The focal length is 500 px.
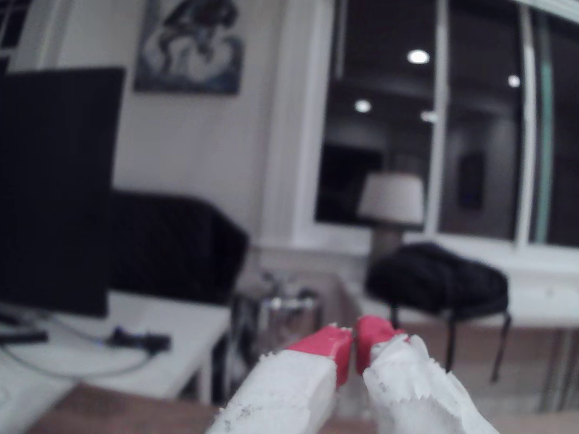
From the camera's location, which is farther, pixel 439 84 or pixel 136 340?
pixel 439 84

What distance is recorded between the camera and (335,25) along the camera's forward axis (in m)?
1.687

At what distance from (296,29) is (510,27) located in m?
0.882

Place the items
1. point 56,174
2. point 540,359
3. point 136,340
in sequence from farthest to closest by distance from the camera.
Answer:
point 540,359
point 136,340
point 56,174

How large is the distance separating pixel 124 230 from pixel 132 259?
8.0 cm

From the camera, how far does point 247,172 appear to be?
1696mm

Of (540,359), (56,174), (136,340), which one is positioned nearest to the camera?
(56,174)

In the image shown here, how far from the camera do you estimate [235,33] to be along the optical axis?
1.673 meters

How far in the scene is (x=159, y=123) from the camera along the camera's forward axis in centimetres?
168.8

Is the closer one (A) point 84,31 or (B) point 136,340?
(B) point 136,340

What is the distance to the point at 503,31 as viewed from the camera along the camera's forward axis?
1704 mm

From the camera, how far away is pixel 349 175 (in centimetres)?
171.6

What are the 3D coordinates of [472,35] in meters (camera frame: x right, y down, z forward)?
(0.705, -0.719, 1.704)

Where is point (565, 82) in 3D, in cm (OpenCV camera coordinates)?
(114.2, -57.5, 170.4)

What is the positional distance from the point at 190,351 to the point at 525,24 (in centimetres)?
178.0

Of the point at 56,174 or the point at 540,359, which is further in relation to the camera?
the point at 540,359

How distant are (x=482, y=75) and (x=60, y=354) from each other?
5.555 feet

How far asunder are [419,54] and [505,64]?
370 mm

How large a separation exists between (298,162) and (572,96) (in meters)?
1.190

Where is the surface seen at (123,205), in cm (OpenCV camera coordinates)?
(-43.5, -3.0, 123.6)

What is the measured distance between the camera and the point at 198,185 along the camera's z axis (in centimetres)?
169.8

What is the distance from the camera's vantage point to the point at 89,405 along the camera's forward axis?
53.2 centimetres

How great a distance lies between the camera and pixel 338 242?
1.693 metres
